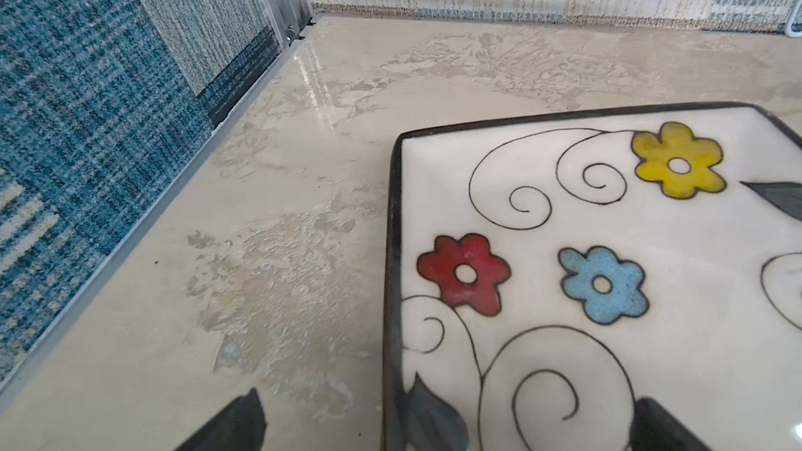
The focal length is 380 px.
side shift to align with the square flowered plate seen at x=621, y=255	76 mm to the right.
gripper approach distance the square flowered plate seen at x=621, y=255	77 mm.
